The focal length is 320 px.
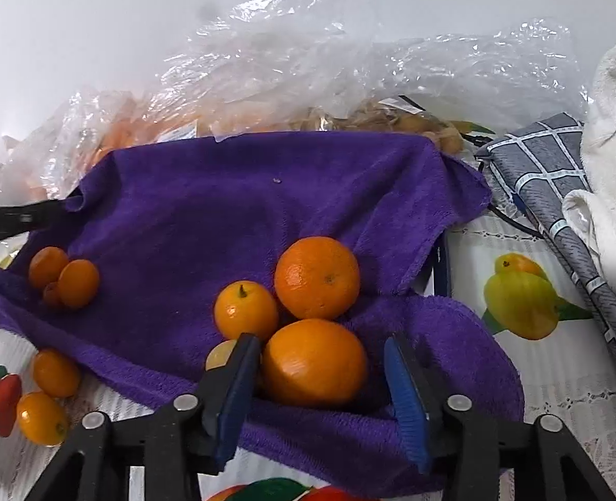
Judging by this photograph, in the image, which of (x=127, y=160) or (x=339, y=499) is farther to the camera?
(x=127, y=160)

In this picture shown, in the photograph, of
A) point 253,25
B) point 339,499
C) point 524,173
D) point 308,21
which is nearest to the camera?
point 339,499

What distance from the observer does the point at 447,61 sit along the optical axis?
0.613 feet

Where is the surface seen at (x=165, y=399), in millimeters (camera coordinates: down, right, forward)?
(60, -59, 112)

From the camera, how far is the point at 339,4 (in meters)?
0.21

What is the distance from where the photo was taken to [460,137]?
0.826 ft

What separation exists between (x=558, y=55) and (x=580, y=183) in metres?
0.10

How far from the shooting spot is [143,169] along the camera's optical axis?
0.950 ft

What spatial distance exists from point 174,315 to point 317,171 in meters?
0.15

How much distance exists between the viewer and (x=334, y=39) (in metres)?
0.24

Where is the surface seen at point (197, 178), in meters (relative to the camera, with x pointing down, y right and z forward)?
(-0.066, -0.101, 0.276)

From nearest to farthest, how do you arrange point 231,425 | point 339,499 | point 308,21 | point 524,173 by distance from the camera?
1. point 231,425
2. point 339,499
3. point 524,173
4. point 308,21

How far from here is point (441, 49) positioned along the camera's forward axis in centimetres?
18.5

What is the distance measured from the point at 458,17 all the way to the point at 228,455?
0.37 metres

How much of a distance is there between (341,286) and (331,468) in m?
0.08

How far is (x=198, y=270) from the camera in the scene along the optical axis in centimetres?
19.8

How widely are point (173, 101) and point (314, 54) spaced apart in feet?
0.51

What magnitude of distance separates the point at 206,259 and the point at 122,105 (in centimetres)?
27.3

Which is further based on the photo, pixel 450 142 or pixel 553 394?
pixel 450 142

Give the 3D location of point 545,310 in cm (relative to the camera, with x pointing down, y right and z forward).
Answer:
(3.4, 13.7, 14.6)

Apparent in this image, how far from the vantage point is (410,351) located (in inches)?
3.81

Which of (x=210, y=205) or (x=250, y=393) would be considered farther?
(x=210, y=205)

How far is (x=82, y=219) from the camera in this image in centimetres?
25.8
